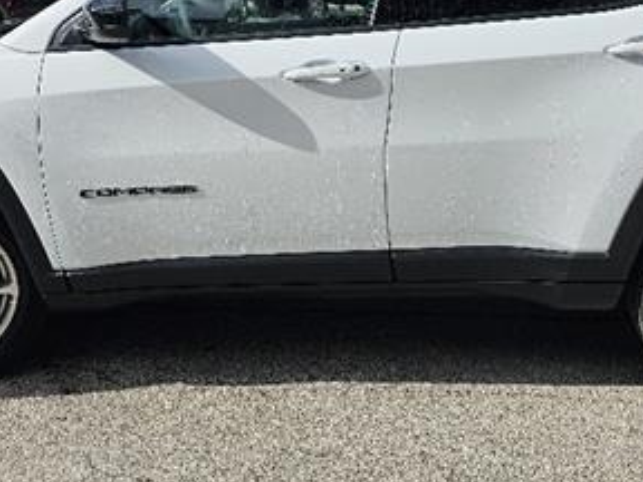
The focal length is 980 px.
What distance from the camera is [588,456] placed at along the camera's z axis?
126 inches

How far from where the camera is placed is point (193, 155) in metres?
3.38

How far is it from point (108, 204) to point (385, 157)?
0.98 m

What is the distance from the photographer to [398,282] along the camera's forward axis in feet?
11.5

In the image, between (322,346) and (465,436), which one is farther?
(322,346)

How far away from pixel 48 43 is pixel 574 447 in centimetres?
224

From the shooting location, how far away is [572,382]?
3.72 m

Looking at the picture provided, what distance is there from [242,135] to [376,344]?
1191 millimetres

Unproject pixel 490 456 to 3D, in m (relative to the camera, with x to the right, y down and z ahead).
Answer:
(0.54, 0.69, 3.21)

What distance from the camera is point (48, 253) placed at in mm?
3540

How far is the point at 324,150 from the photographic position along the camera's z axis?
3.34 m

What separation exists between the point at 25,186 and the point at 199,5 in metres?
0.87

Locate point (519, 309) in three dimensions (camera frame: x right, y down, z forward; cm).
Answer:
(87, 29, 433)

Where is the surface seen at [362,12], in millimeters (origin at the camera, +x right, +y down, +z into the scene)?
(143, -791, 3346)

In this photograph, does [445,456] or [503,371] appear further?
[503,371]

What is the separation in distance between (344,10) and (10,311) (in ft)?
5.44

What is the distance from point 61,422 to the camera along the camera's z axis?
3520mm

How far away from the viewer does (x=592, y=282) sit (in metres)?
3.44

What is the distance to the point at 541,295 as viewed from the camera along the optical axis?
349cm

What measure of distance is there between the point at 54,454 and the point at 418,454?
3.89 feet
